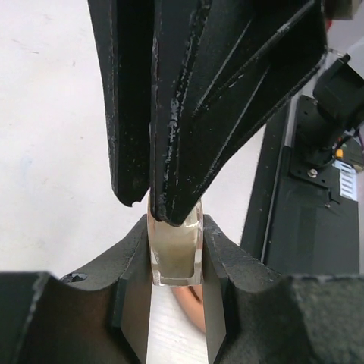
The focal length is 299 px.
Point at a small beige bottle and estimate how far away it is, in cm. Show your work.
Location: (176, 254)
Endpoints: (149, 245), (203, 242)
Apparent span = √((203 - 149)² + (245 - 242)²) = 54 px
Physical span ≈ 2.0 cm
Depth = focal length × physical span / apparent span = 299 × 2.0 / 54 = 11.1 cm
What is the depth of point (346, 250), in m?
0.41
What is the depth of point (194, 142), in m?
0.09
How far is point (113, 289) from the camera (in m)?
0.06
